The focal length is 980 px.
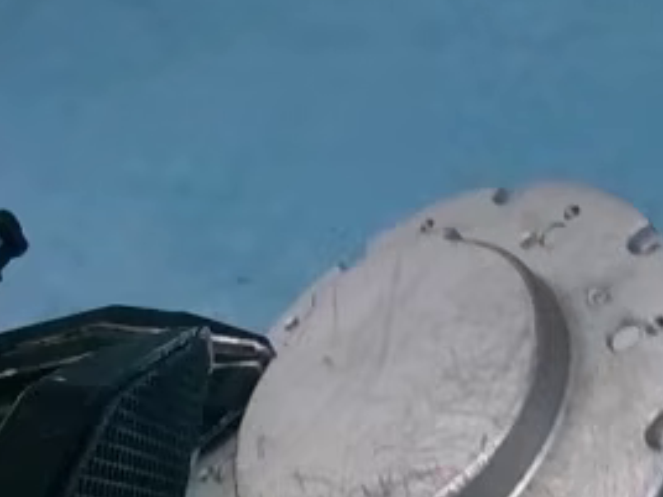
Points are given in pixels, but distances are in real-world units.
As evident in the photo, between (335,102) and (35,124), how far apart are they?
0.518 feet

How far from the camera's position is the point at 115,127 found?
0.366 metres

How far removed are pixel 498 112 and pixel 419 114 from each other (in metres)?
0.027

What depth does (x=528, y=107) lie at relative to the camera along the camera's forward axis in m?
0.251

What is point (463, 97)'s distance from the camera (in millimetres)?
269

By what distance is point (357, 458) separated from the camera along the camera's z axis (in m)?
0.138

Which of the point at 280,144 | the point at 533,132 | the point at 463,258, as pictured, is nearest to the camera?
the point at 463,258

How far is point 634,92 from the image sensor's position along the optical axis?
234 mm

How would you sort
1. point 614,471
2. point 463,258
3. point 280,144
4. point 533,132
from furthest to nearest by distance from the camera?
point 280,144 > point 533,132 > point 463,258 > point 614,471

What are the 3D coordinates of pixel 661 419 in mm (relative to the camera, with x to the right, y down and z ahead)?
(43, 22, 123)

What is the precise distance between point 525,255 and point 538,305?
2.0 cm

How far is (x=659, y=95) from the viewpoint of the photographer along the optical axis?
0.229 m

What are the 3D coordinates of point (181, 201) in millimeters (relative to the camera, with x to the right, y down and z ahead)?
(-46, -15, 310)

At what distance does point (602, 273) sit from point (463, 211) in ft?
0.111

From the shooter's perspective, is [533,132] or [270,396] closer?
[270,396]

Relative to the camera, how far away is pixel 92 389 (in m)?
0.084

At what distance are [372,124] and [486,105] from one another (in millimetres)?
37

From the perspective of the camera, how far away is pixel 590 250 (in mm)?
150

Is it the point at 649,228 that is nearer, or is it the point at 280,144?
the point at 649,228

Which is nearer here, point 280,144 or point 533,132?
point 533,132

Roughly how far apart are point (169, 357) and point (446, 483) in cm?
4.7

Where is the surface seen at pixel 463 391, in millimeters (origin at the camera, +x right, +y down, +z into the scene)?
(19, 20, 134)

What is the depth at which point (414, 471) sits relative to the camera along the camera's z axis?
0.428ft
